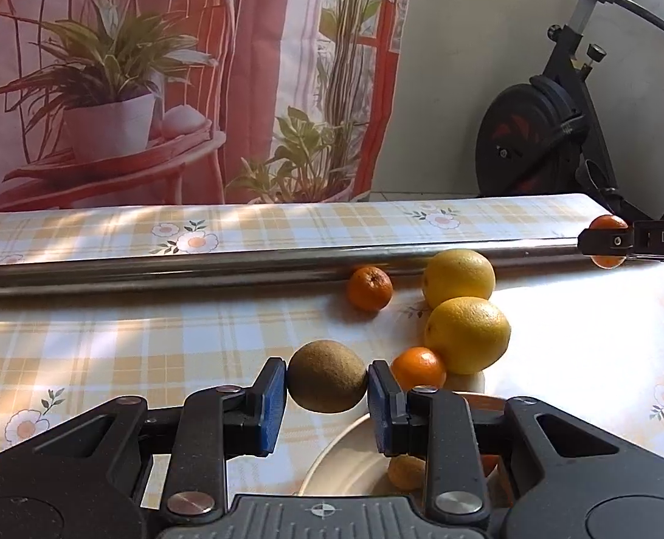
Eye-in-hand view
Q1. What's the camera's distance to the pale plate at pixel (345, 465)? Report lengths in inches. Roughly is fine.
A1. I'd say 9 in.

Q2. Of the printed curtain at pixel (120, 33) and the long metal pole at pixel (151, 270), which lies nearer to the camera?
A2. It's the long metal pole.

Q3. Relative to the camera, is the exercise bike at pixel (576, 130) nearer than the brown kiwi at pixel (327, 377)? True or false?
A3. false

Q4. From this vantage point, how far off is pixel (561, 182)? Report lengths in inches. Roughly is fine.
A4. Maybe 44 in.

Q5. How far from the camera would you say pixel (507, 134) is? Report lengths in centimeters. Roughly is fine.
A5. Close to 131 cm.

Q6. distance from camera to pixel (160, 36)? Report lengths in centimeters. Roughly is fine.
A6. Depth: 53 cm.

